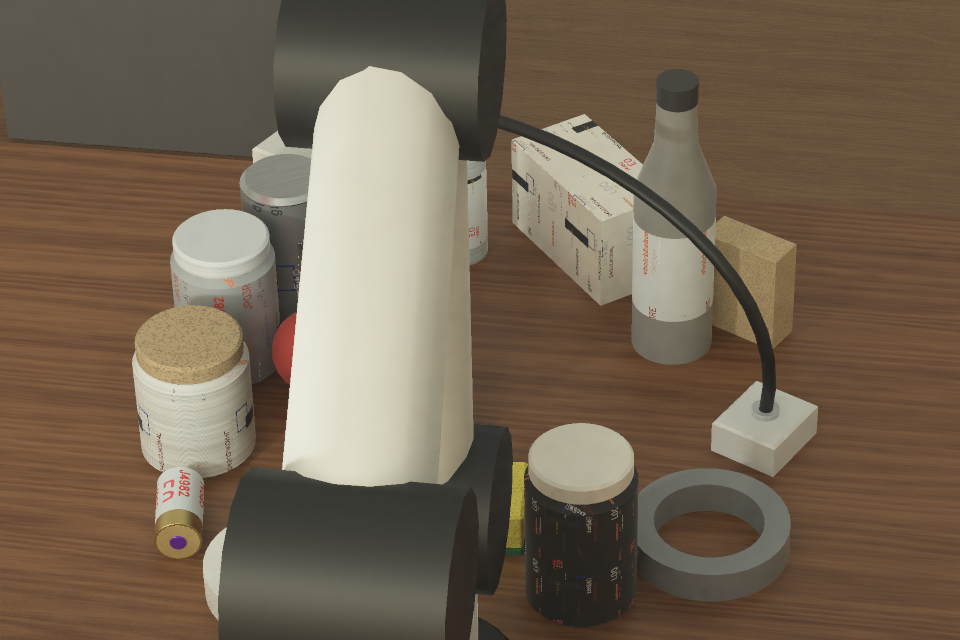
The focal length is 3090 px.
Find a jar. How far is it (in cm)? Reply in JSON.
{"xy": [581, 525], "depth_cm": 200.6}
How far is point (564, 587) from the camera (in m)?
2.041
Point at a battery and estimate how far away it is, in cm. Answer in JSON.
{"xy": [179, 513], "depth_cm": 211.9}
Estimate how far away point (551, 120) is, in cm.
418.4
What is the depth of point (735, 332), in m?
2.317
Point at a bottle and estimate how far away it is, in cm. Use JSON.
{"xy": [660, 246], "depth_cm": 223.0}
